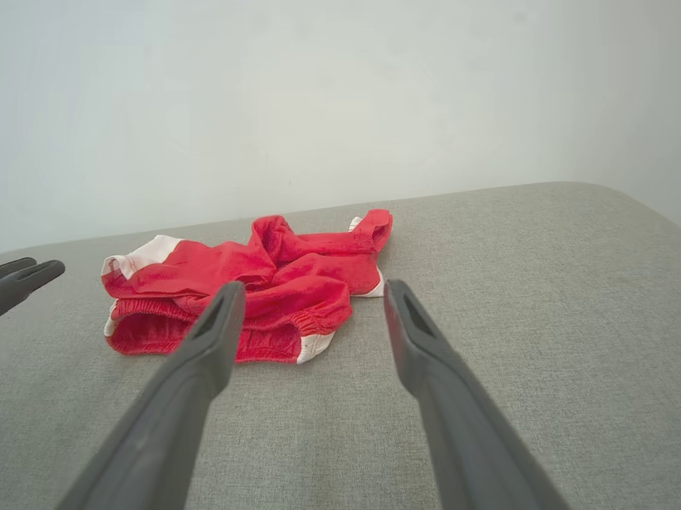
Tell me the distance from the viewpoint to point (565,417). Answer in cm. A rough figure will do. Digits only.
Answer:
21
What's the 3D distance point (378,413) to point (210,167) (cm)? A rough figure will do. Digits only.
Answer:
58
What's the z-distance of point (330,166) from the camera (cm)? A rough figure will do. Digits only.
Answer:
65
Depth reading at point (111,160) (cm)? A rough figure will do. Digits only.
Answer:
65
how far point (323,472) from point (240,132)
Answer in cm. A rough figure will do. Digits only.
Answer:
57
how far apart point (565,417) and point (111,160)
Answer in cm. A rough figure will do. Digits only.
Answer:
78
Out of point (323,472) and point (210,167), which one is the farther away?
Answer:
point (210,167)
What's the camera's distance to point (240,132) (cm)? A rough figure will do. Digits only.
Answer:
62
